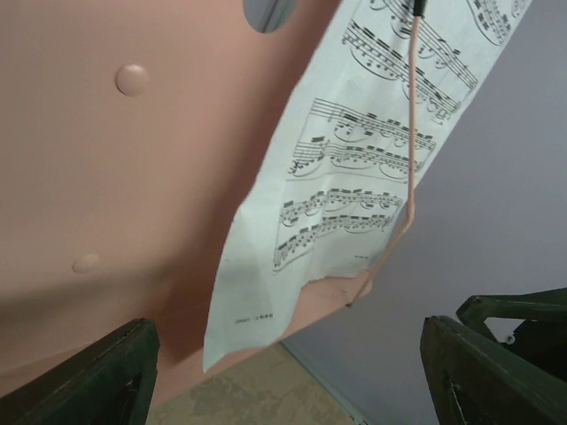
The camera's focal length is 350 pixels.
the paper near x=315, y=219 left-right relation to gripper: right
jaw tips to the paper near x=315, y=219 forward along the gripper's pointing direction: 0.09 metres
